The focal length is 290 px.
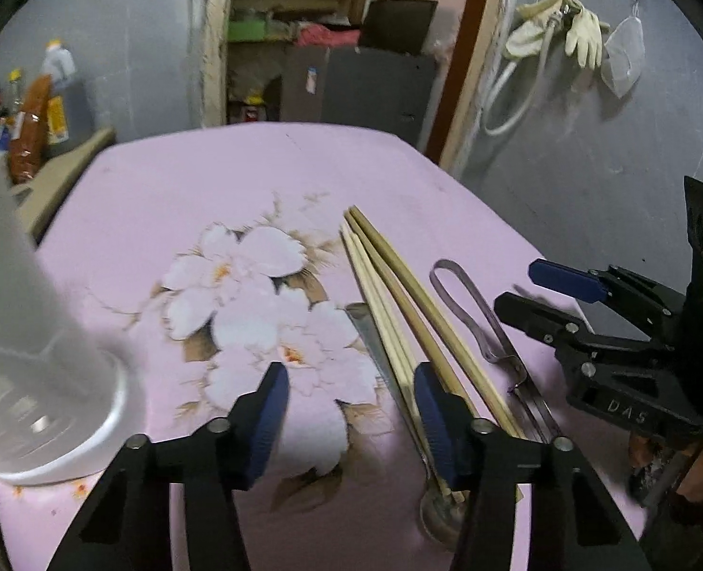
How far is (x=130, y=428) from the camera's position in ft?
0.306

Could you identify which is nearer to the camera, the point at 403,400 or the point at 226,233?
the point at 403,400

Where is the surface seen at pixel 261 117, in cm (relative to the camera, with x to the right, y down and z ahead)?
(-50.0, -94.3, 138.3)

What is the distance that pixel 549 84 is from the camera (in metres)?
0.538

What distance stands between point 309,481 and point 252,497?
2.6 cm

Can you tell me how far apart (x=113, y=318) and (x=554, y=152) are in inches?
37.44

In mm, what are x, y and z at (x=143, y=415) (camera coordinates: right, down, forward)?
(-102, 63, 106)

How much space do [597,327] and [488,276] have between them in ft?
2.090

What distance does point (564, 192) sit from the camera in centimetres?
62.5

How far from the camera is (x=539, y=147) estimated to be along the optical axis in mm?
656

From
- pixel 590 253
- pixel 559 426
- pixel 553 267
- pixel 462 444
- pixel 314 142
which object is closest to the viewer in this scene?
pixel 462 444

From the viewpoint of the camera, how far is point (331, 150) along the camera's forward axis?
1.067 feet

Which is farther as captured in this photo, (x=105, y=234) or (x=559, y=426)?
(x=105, y=234)

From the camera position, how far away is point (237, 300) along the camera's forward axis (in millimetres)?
161

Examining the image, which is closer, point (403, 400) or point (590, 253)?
point (403, 400)

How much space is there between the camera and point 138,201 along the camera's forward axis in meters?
0.213

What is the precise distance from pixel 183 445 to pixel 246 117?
1693 millimetres

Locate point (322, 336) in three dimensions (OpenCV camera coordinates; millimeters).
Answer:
(-16, 28, 158)

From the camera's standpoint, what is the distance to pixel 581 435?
0.128 m

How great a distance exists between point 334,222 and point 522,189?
797mm

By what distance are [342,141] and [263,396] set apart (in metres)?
0.349

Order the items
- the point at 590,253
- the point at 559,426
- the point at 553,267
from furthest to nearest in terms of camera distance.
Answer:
the point at 590,253 → the point at 553,267 → the point at 559,426

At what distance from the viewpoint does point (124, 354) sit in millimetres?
124
